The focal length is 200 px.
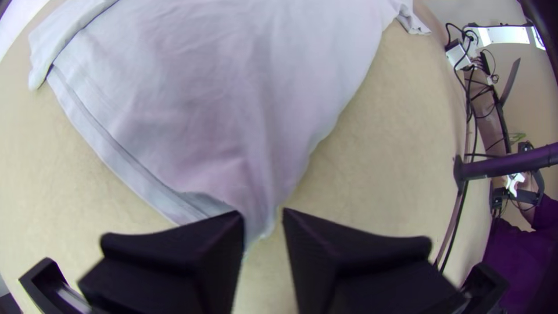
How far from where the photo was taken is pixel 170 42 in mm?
130

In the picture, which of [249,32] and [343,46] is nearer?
[249,32]

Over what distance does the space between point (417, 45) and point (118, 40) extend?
0.437m

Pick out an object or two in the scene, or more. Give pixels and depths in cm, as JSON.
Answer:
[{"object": "t-shirt", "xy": [233, 105], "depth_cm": 13.4}]

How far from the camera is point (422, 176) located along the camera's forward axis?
0.594 feet

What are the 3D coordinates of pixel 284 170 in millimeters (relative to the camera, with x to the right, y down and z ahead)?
(12, 8, 137)

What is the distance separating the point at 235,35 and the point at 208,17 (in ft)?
0.116

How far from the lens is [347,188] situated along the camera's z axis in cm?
15.1

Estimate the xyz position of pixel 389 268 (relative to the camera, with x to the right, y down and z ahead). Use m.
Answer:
(0.029, 0.026, 0.036)

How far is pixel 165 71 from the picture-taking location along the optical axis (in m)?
0.126

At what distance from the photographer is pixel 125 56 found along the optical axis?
119 millimetres

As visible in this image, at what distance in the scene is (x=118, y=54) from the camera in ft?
0.387

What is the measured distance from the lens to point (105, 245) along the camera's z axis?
0.116 ft

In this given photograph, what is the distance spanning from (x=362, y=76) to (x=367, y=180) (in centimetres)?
10.2

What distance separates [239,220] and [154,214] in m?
0.066

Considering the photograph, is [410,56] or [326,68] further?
[410,56]

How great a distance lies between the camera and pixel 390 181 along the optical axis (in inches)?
6.49
